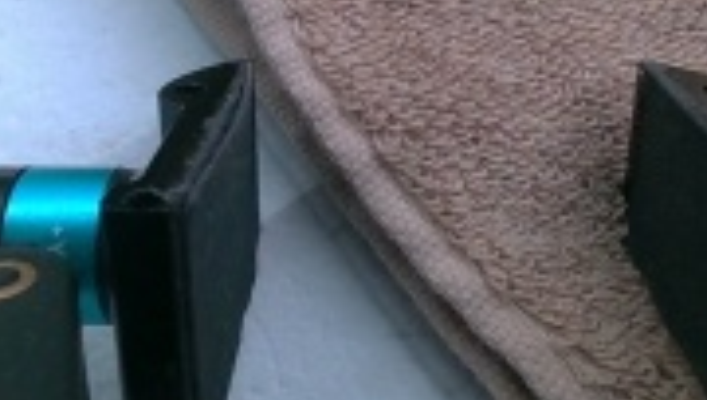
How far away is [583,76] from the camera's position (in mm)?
100

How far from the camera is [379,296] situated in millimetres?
104

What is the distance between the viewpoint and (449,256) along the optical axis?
8.9 centimetres

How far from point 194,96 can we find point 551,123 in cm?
4.1

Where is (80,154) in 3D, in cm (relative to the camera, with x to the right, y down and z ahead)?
(-3.5, -0.6, 11.1)

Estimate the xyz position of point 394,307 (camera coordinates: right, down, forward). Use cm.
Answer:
(0.5, 1.3, 10.4)

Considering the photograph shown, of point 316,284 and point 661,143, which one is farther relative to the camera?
point 316,284

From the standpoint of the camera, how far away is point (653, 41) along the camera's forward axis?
104mm

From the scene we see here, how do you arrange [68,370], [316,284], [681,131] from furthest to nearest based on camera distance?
1. [316,284]
2. [681,131]
3. [68,370]

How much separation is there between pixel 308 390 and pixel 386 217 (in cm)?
2.5

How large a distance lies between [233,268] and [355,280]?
2.4 cm

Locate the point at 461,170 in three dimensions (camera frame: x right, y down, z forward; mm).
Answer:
(12, -3, 94)

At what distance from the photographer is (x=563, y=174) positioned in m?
0.096

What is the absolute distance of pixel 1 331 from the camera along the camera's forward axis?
0.063 metres

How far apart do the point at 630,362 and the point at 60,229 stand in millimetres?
56

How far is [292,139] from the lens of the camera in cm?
9.7

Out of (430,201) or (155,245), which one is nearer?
(155,245)

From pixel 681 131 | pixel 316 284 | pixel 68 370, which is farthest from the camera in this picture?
pixel 316 284

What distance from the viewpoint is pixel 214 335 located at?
0.077m

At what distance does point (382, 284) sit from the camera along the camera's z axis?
0.103m

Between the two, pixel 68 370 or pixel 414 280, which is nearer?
pixel 68 370
